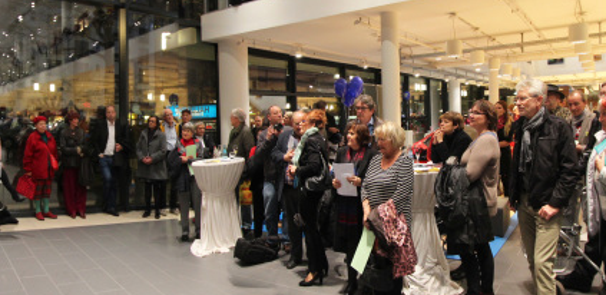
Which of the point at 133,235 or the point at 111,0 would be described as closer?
the point at 133,235

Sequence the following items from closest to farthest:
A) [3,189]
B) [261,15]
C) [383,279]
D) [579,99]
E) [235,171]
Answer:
[383,279]
[579,99]
[235,171]
[3,189]
[261,15]

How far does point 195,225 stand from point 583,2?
23.3 ft

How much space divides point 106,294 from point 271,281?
1500 mm

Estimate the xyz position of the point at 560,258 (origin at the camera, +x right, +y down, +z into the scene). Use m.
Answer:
(2.71, 1.18, 5.06)

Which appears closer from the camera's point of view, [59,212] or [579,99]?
[579,99]

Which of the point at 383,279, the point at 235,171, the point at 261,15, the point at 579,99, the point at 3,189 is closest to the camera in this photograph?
the point at 383,279

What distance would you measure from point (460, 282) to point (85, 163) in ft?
19.4

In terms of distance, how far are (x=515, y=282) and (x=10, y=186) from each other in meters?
6.92

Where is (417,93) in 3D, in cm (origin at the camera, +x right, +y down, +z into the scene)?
(431, -205, 1788)

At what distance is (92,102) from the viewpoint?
7.91m

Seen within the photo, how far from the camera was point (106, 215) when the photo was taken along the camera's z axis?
305 inches

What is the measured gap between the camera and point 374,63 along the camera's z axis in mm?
14491

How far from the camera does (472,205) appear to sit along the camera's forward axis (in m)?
3.62

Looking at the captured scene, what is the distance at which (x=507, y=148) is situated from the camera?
260 inches

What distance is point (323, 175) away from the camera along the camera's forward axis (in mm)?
4325

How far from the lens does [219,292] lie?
160 inches

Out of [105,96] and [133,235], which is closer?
[133,235]

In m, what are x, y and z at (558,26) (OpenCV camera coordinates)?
(5.35, -2.56, 10.08)

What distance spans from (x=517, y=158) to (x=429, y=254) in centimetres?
125

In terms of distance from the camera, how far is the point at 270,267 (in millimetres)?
4889

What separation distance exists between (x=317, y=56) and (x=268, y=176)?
7.62m

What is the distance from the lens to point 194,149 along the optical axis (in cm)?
603
